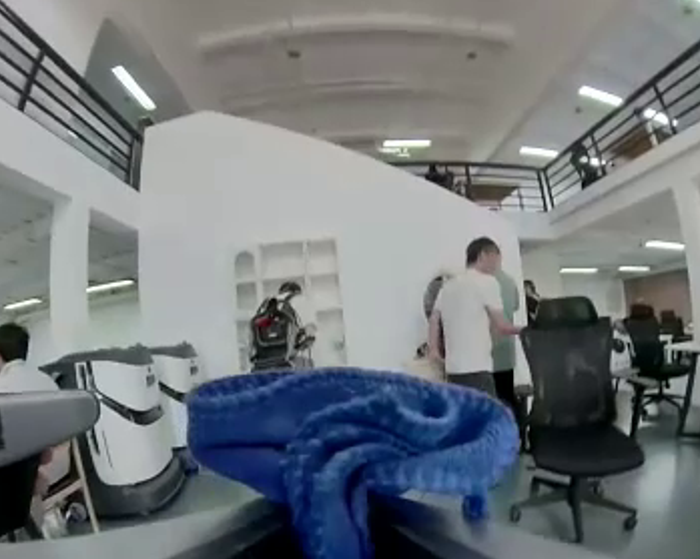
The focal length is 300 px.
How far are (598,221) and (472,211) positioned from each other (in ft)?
7.564

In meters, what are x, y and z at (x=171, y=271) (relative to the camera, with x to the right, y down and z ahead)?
(-1.652, -0.127, 2.614)

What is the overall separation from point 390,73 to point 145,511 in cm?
653.9

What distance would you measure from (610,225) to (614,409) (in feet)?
12.468

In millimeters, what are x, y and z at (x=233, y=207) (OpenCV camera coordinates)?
(-1059, -690, 2735)

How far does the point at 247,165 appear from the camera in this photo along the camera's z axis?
2.846 metres

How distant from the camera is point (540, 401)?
1.361 metres

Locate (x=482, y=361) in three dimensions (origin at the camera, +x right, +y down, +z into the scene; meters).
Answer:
(0.873, 0.512, 1.840)

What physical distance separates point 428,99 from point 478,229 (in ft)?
13.297

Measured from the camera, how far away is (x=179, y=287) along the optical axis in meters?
2.571

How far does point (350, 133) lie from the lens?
6577 millimetres

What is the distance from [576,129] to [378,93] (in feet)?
13.099

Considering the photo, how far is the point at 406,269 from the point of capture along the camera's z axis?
2.749 meters

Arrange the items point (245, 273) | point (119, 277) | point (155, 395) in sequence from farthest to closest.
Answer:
point (119, 277) > point (245, 273) > point (155, 395)

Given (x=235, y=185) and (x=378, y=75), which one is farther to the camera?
(x=378, y=75)

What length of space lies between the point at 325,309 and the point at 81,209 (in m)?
2.275

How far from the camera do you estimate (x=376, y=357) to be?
100.82 inches

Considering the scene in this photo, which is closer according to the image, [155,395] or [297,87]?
[155,395]

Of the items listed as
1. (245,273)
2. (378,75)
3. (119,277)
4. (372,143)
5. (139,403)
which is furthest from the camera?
(372,143)

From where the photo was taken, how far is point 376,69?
4947 millimetres

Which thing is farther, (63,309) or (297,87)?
(297,87)

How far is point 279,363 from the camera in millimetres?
1649

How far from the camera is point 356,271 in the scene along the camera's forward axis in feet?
8.765
